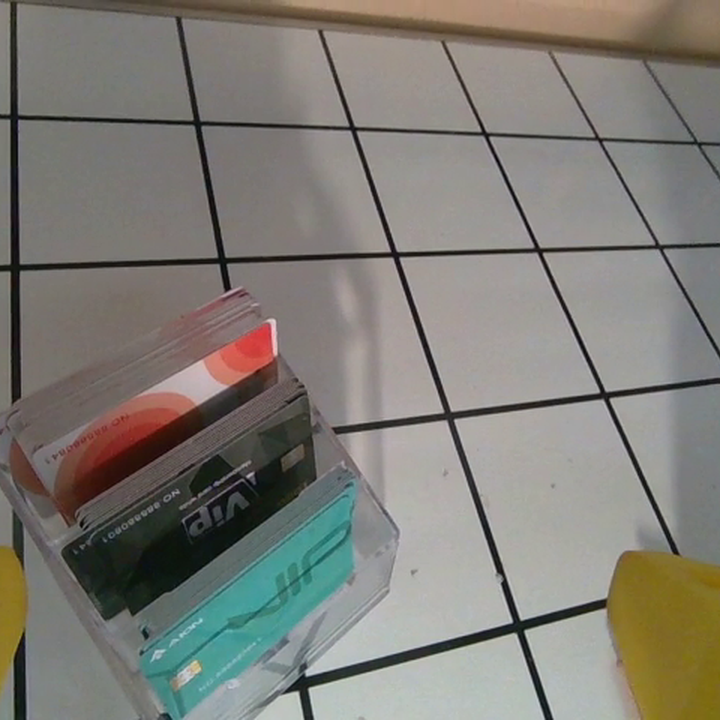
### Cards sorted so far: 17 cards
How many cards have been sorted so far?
So far, 17 cards have been sorted.

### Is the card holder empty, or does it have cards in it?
The holder has stacks of cards in it.

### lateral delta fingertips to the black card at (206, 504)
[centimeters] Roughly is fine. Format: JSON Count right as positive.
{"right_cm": -4}

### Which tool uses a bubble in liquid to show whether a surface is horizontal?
A spirit level

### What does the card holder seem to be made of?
It seems to be made of clear plastic.

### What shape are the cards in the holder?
The cards are rectangular with rounded corners.

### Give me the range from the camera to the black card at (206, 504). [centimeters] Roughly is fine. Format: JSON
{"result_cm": 20}

